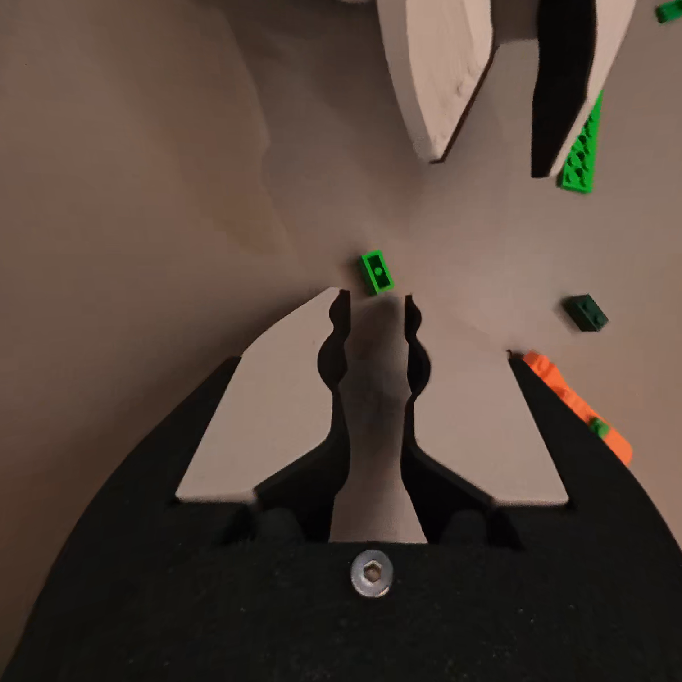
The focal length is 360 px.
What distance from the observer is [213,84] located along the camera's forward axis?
142mm

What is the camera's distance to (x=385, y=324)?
0.151 m

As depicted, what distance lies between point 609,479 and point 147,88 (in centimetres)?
18.7

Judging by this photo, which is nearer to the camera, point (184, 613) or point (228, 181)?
point (184, 613)

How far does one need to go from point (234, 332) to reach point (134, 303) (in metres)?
0.036

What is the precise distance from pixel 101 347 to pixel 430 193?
5.60 inches

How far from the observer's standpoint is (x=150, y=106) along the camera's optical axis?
14.0 cm

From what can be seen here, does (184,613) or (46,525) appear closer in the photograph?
(184,613)

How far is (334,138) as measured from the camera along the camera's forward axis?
148 mm

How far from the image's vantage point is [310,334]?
104mm

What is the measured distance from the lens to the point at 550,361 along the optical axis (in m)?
0.160

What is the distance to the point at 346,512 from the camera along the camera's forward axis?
5.94 inches

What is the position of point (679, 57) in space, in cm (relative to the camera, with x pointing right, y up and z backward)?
(17.8, 14.9, -16.5)

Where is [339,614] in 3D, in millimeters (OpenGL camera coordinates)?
(0, -34, -48)

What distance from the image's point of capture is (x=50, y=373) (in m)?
0.139

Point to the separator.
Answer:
[575, 400]

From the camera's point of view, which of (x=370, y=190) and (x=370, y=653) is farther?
(x=370, y=190)

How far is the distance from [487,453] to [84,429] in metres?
0.138
